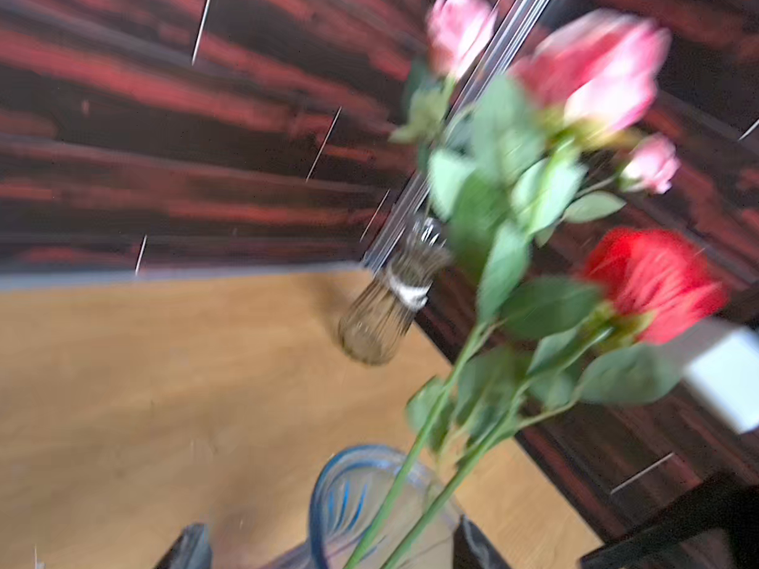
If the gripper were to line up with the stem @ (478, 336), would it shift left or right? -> Right, no doubt.
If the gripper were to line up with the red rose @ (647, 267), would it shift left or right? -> Right, no doubt.
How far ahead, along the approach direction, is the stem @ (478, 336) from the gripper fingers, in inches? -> 5.4 in.
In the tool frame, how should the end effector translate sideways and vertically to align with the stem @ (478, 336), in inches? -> Move 3.4 in to the right and 1.2 in down.
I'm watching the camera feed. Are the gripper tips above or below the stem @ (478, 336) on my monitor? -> The gripper tips appear below the stem @ (478, 336) in the picture.
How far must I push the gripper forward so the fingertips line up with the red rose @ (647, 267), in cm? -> Still 14.8 cm.
